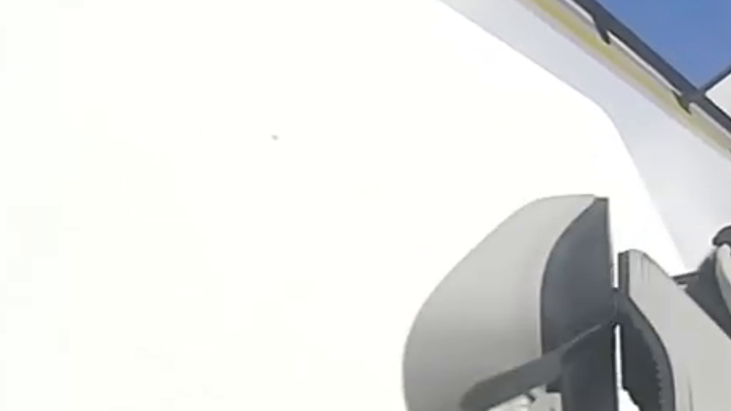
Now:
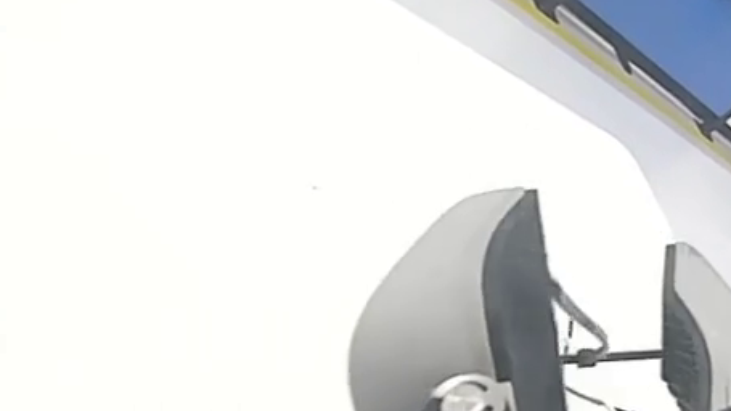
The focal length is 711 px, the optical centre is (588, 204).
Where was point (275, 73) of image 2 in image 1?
[250, 24]
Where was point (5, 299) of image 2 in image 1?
out of view
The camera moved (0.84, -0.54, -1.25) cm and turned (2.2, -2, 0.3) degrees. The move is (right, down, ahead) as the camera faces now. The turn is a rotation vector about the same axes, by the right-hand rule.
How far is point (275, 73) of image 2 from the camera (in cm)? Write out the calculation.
Same point in image 1: (250, 24)
Lens distortion: small
Without the rotation = (250, 24) rotated by (-2.2, 2, -0.3) degrees = (282, 57)
Shift in y = 57 - 73 = -16 px
Pixels from centre = 57 - 204 = -147 px
Depth = (focal length × move down - pixels from centre × move ahead) / shift = (711 × (-0.54) - (-147) × (-1.25)) / (-16) = (-383.94 - 183.75) / (-16) = -567.69 / (-16) = 35.5 cm
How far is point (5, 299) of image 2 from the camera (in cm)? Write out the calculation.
Same point in image 1: out of view, so can't triangulate
Depth ≈ 20.7 cm
